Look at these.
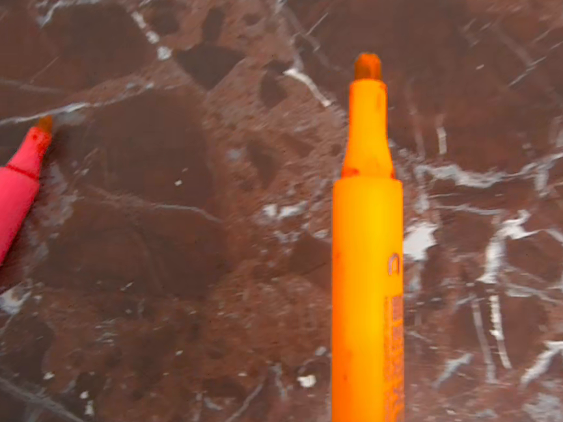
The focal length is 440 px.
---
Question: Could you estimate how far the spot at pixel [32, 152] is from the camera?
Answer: roughly 0.208 m

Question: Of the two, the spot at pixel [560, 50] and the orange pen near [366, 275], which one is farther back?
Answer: the spot at pixel [560, 50]

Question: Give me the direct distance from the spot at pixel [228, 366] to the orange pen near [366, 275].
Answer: roughly 0.125 m

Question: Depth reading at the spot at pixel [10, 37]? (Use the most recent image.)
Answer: roughly 0.234 m

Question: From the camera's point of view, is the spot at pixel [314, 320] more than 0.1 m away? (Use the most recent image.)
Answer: yes

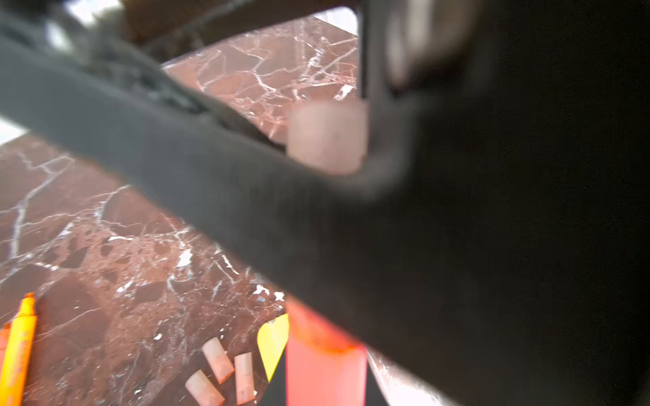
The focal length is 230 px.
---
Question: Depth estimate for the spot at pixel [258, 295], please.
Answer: roughly 0.259 m

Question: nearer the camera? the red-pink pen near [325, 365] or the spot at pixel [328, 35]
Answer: the red-pink pen near [325, 365]

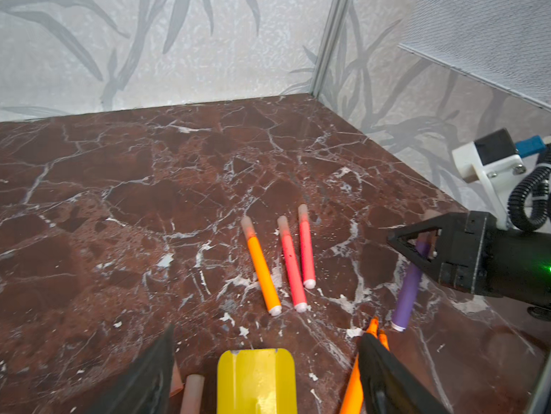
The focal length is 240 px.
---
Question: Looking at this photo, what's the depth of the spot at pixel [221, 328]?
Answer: roughly 0.258 m

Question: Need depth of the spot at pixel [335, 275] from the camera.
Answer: roughly 0.336 m

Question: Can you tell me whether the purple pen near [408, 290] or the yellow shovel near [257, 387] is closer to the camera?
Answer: the yellow shovel

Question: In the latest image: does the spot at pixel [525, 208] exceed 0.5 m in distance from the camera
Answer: no

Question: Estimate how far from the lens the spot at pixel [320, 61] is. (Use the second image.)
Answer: roughly 0.494 m

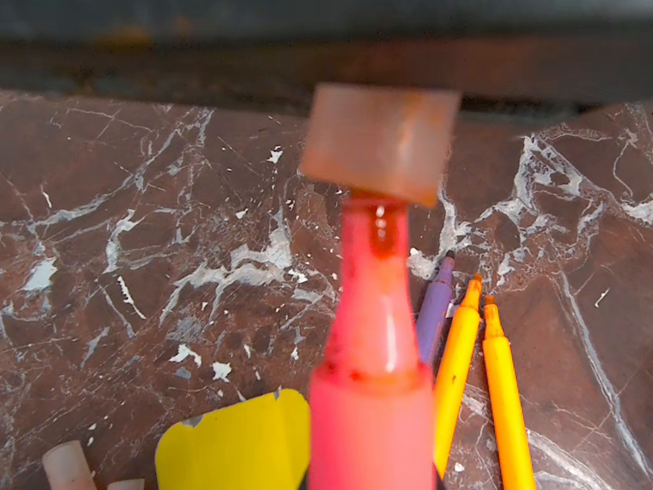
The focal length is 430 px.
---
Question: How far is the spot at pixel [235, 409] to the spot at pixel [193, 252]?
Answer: roughly 0.102 m

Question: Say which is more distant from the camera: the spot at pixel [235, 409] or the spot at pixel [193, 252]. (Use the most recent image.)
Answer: the spot at pixel [193, 252]

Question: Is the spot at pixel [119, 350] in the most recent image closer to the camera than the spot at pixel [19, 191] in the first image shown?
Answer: no

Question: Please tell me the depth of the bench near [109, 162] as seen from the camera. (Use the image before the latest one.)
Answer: roughly 0.386 m

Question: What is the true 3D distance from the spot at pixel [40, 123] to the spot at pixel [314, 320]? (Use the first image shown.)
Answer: roughly 0.141 m

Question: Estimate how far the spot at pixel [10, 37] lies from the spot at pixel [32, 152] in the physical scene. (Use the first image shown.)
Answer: roughly 0.062 m

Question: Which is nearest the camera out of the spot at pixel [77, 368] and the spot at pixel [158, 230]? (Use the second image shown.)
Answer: the spot at pixel [77, 368]

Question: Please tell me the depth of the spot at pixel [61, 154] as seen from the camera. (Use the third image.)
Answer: roughly 0.376 m

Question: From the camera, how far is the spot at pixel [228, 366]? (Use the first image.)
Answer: roughly 0.193 m

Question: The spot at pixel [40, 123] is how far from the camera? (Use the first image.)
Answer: roughly 0.214 m

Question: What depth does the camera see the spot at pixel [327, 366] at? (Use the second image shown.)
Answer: roughly 0.057 m

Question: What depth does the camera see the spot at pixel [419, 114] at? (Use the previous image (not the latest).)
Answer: roughly 0.617 m

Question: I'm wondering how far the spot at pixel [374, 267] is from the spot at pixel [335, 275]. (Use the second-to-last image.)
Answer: roughly 0.068 m

